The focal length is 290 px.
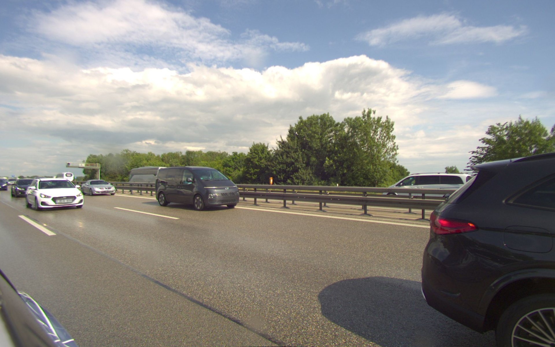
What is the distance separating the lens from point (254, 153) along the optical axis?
5114cm

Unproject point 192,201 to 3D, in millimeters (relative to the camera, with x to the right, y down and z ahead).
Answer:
(-3568, 1232, 12702)

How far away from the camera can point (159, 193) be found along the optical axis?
14574 millimetres

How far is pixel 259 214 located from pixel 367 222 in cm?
418

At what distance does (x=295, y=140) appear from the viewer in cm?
4482

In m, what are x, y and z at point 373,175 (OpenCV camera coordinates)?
(12.63, 0.35, 36.25)

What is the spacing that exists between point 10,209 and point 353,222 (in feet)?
53.6

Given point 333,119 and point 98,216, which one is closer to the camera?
point 98,216

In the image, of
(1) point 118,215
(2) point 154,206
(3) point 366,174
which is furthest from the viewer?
(3) point 366,174

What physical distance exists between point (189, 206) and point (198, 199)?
763 millimetres

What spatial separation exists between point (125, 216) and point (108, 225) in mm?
1816

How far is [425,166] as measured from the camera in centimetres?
268

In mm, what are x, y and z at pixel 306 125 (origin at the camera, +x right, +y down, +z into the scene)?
(5445, -7532, 47388)

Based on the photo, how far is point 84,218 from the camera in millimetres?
10697

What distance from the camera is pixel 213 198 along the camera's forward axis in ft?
41.4

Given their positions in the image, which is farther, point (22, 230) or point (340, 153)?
point (340, 153)

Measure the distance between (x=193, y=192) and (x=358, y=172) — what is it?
101ft

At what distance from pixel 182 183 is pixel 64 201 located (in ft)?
18.9

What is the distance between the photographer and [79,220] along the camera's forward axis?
1012cm

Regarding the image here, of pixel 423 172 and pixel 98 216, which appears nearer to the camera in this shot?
pixel 423 172

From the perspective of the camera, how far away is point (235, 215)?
11.0m

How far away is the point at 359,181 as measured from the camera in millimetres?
39372

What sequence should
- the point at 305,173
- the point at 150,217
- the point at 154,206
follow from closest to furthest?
the point at 150,217 → the point at 154,206 → the point at 305,173
